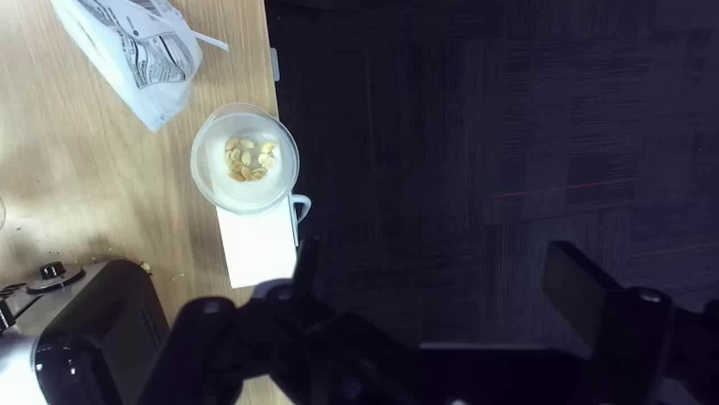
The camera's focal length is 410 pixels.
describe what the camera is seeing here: A wrist camera view of a wooden table with a clear round container of small tan pieces on a white surface, a plastic bag with printing, a black and silver appliance, and a dark carpeted floor to the right.
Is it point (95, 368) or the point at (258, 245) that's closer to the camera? point (95, 368)
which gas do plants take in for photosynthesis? carbon dioxide
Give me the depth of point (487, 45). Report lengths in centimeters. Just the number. 128.2
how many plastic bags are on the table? There is one plastic bag on the table.
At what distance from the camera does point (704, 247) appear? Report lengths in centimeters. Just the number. 167.6
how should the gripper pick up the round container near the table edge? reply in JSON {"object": "round clear container", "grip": "light pinch on the rim or sides", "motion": "lift slowly and keep it level", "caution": "open top, loose pieces inside could spill"}
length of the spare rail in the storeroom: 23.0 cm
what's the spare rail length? 23.0 cm
